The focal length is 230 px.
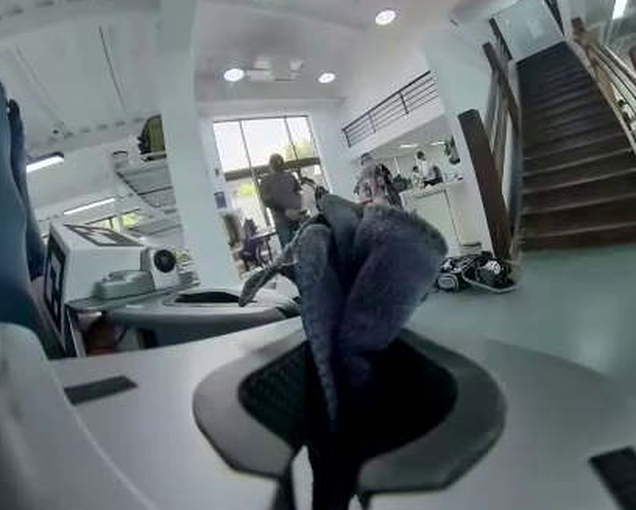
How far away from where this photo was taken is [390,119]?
20.909 feet

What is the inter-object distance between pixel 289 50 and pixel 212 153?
11.928 feet

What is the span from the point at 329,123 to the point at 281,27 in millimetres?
4126

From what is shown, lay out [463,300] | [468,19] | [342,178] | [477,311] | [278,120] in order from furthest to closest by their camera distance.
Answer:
[342,178]
[278,120]
[468,19]
[463,300]
[477,311]

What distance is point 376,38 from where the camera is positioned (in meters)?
5.015

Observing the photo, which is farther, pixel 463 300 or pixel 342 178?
pixel 342 178

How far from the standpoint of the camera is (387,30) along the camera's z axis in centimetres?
468.7

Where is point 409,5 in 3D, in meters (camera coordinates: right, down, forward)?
(2.255, -6.700, 3.834)

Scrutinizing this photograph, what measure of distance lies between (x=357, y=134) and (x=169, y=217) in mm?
7775

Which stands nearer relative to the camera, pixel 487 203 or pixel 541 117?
pixel 487 203

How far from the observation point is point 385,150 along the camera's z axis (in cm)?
742.1

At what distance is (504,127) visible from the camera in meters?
1.940

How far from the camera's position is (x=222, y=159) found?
21.349 feet

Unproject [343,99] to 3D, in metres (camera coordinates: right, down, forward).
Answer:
(0.815, -5.799, 7.548)

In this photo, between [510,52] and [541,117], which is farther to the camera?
[510,52]

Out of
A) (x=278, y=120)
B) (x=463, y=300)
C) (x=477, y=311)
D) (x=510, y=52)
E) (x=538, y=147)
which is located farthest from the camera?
(x=278, y=120)

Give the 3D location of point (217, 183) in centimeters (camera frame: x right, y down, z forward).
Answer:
(-295.0, -195.3, 648.2)

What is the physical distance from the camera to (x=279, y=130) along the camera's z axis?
7364 mm

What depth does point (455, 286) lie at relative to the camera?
154.4 centimetres

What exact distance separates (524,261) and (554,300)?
625mm

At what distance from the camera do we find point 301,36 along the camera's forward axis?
15.042ft

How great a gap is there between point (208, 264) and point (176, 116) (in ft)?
3.446

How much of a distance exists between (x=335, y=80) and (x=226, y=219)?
5858mm
